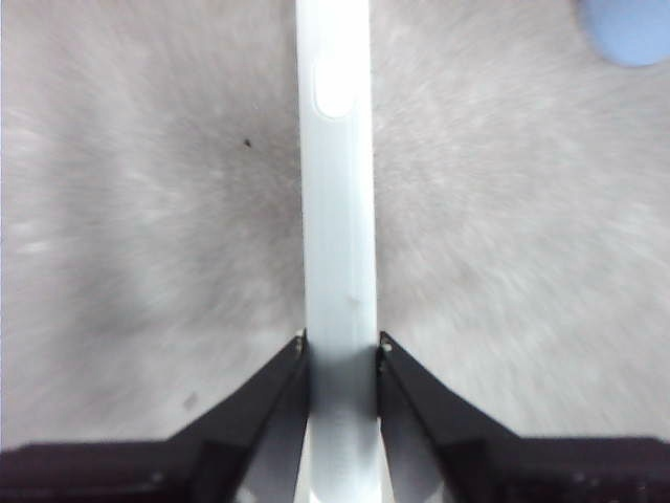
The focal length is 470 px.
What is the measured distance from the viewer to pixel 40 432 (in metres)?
0.196

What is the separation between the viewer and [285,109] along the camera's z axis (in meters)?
0.231

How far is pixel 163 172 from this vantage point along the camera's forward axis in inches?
8.68

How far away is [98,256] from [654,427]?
0.878ft

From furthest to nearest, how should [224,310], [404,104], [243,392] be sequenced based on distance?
[404,104]
[224,310]
[243,392]

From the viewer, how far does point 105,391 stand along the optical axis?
202 mm

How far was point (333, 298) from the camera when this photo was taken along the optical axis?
0.117 meters

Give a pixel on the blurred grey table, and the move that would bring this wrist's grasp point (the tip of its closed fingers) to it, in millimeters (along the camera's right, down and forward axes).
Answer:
(135, 210), offset (-95, -49, 93)

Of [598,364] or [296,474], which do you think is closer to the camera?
[296,474]

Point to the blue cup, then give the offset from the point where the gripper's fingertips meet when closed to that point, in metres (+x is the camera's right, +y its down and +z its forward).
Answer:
(628,33), offset (0.144, -0.141, 0.118)

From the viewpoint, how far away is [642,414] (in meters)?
0.225

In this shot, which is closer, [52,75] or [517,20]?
[52,75]

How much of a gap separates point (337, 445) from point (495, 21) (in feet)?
0.760

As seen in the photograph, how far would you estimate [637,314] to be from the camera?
0.764 feet

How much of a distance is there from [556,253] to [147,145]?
0.202m

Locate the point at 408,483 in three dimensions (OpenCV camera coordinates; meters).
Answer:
(0.013, 0.047, 0.096)

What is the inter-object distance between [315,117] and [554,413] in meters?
0.181

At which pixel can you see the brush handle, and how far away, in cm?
(337, 210), 11.8 cm

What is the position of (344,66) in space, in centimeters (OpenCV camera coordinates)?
(0.1, -4.6, 11.8)

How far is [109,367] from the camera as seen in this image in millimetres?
203
